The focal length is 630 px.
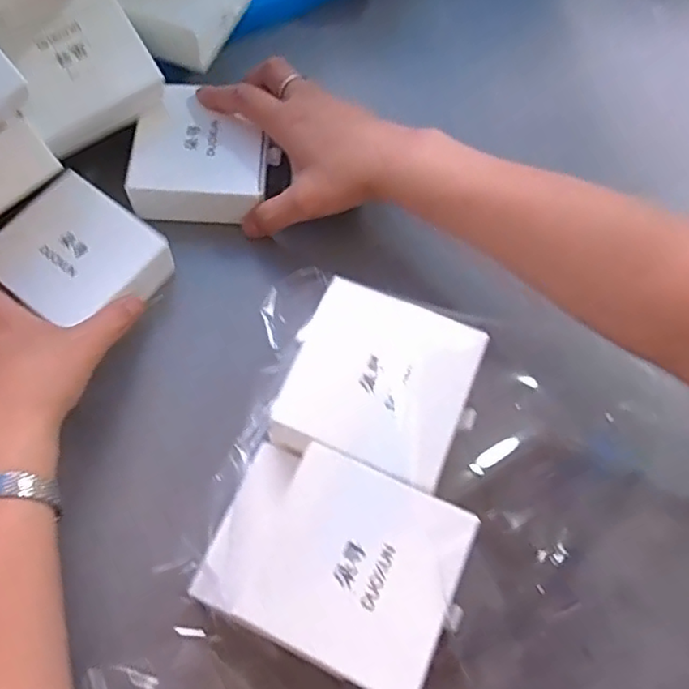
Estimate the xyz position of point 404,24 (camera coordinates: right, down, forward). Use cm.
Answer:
(4.7, -26.6, 54.5)

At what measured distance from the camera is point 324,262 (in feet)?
1.582

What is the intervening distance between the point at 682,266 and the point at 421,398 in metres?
0.134

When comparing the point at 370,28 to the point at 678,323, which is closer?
the point at 678,323

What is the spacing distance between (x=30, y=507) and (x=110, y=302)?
0.139 m

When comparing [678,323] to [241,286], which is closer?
[678,323]

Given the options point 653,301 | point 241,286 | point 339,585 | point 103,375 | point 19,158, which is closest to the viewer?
point 339,585

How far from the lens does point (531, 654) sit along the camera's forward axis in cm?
37.0

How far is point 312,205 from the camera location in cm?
41.0

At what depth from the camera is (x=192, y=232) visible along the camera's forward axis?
44.3 cm

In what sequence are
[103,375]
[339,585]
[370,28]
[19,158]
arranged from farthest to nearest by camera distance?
1. [370,28]
2. [103,375]
3. [19,158]
4. [339,585]

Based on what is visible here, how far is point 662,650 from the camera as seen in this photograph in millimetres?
383

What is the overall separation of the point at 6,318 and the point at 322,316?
0.588ft

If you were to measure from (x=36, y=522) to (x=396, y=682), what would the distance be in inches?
7.31

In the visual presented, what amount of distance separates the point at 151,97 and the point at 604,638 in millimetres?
446

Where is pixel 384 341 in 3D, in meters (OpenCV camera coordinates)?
(0.020, -0.002, 0.349)

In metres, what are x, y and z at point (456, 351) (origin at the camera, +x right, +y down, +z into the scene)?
(0.058, 0.004, 0.352)

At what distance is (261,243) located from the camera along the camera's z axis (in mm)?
449

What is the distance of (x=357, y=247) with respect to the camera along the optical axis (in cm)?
47.1

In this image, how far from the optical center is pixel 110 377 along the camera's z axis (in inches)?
16.15

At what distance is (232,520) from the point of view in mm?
336

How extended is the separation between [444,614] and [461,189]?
0.739ft

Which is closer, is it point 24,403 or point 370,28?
point 24,403
